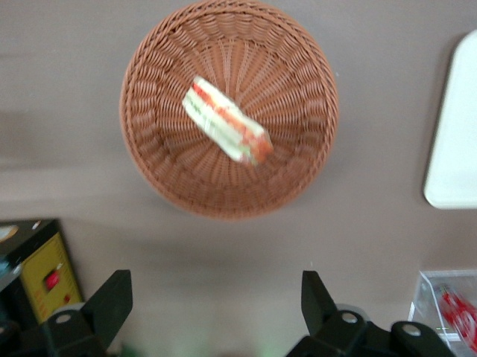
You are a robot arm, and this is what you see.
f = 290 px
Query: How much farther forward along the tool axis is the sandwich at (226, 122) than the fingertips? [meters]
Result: Approx. 0.197 m
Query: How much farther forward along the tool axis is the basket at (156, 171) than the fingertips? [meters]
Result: Approx. 0.270 m
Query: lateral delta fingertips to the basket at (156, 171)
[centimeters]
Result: Left 11.0 cm
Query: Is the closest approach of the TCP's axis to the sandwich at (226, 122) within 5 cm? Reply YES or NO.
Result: NO
